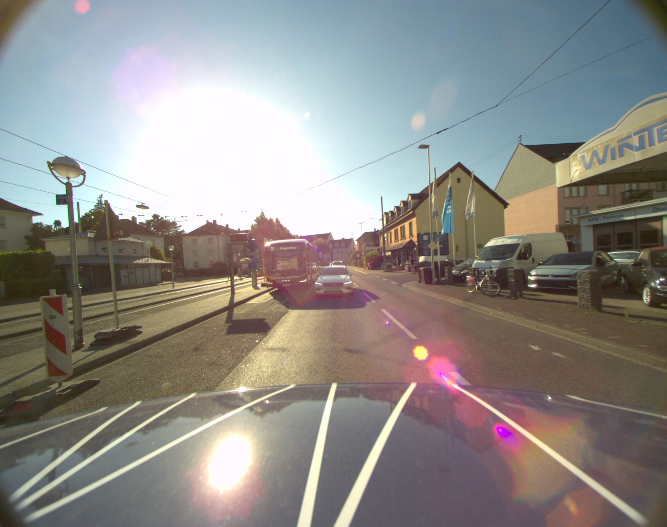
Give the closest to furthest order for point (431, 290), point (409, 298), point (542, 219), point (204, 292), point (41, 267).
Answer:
1. point (409, 298)
2. point (431, 290)
3. point (204, 292)
4. point (41, 267)
5. point (542, 219)

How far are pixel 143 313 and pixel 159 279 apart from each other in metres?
26.1

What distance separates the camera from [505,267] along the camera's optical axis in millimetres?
10499

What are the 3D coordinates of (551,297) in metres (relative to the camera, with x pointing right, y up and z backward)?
(7.86, -1.13, -8.48)

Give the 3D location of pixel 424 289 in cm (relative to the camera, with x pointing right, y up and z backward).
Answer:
(489, -126, -1278)

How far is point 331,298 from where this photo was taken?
11.1 m

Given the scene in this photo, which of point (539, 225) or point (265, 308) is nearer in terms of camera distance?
point (265, 308)

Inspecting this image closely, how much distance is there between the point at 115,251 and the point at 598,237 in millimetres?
45302

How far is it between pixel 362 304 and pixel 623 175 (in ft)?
29.4

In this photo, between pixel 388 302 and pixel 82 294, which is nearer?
pixel 388 302

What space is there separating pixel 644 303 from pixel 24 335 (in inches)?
661

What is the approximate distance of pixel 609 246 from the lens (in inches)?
603

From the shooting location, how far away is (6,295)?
58.7ft

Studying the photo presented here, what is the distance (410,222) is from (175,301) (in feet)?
89.7

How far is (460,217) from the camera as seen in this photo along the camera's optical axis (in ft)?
94.9

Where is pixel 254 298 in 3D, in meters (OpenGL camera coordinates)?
(-4.09, -1.65, -11.94)

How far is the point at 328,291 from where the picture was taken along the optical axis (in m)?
11.1

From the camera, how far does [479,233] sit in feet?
95.4

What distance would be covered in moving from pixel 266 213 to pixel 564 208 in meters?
54.0

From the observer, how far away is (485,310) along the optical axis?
23.8ft

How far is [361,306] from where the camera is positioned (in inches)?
353

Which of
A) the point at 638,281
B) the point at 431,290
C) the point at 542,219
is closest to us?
the point at 638,281

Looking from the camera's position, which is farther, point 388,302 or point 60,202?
point 388,302
